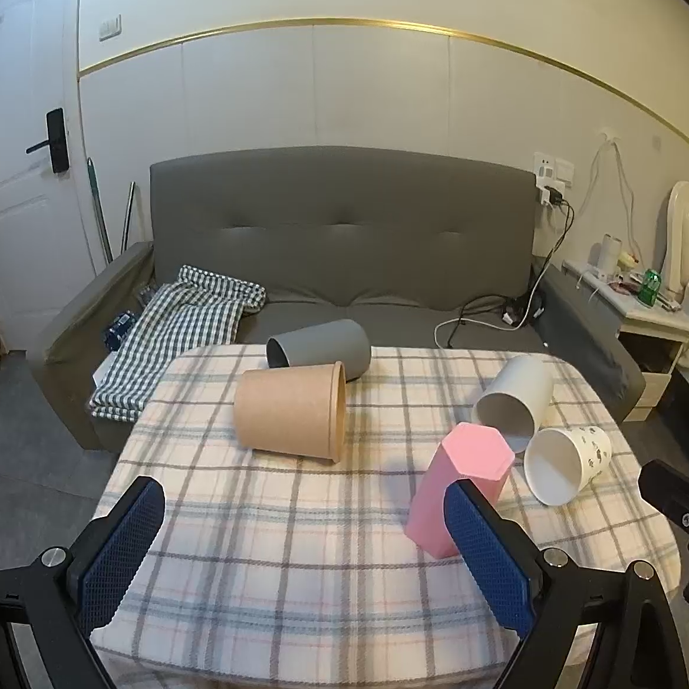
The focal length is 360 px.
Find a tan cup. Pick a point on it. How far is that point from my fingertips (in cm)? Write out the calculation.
Where the fingertips would meet: pixel (302, 475), depth ≈ 13.1 cm
Tan cup: pixel (285, 409), depth ≈ 29.3 cm
Forward = object depth - fingertip depth = 29.3 - 13.1 = 16.2 cm
Right of the fingertips ≈ -1.4 cm
Down from the fingertips ≈ -1.2 cm
Distance = √(forward² + right² + down²) = √(16.2² + (-1.4)² + (-1.2)²) = 16.3 cm
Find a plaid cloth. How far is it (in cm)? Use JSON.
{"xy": [197, 310], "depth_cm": 87.7}
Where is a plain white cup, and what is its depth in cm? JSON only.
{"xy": [563, 460], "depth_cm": 26.9}
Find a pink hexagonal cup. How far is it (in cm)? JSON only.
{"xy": [475, 451], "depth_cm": 21.3}
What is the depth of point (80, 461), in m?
0.973
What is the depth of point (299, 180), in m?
0.876
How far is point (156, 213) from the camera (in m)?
0.954
